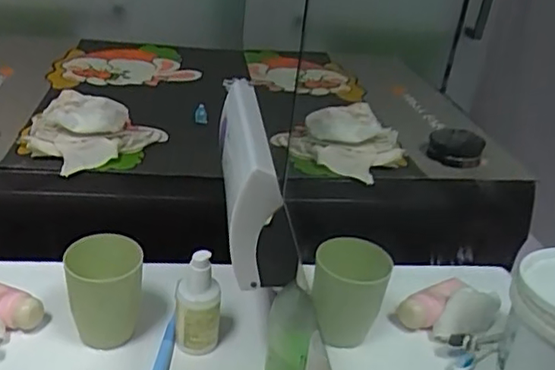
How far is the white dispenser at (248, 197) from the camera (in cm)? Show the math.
Endpoints: (239, 79), (259, 287)
Real size ~ 21.0 cm
Size in pixels = sqrt((259 - 239)**2 + (287 - 79)**2) = 209 px
Focal length ~ 590 px
Distance from the camera = focal length * real size / size in pixels = 590 * 21.0 / 209 = 59.3 cm
